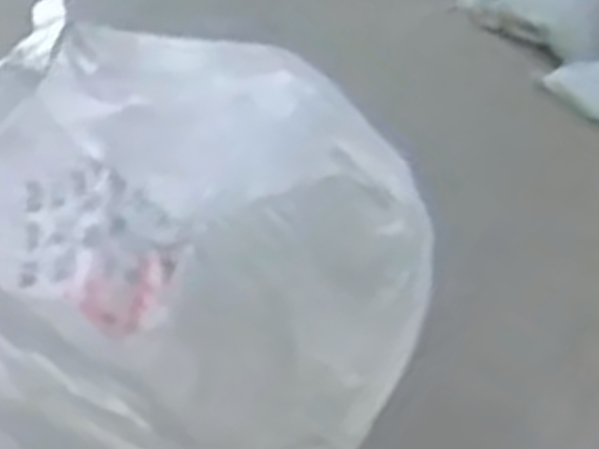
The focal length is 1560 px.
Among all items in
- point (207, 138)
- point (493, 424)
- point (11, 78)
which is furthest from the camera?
point (493, 424)

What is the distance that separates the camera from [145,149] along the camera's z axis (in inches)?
38.31

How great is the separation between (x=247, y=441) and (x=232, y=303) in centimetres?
8.4

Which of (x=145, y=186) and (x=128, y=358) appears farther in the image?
(x=145, y=186)

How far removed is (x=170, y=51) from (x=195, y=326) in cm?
16.7

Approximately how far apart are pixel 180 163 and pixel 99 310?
109 millimetres

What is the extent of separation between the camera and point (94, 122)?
0.983 m

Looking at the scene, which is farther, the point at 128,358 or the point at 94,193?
the point at 94,193

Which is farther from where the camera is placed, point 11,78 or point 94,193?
point 94,193

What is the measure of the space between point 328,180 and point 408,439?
501 millimetres

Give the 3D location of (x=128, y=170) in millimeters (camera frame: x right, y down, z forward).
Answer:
(-107, -34, 981)

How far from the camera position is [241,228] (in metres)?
0.929

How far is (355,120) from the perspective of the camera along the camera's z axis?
0.931 meters

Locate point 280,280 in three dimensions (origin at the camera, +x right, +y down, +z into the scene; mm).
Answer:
(-11, 33, 923)

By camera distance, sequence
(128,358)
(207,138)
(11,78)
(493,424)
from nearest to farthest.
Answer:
(11,78)
(128,358)
(207,138)
(493,424)

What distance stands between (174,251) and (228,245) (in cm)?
5.8

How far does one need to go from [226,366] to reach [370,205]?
13.6 cm

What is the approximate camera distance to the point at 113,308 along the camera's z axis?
98.8 centimetres

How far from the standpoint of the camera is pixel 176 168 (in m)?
0.972

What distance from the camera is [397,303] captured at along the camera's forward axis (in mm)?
917

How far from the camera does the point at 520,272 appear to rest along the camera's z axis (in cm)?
158.7

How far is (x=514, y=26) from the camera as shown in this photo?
6.887 feet

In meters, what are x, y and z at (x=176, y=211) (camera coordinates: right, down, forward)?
(-0.077, -0.008, 0.975)
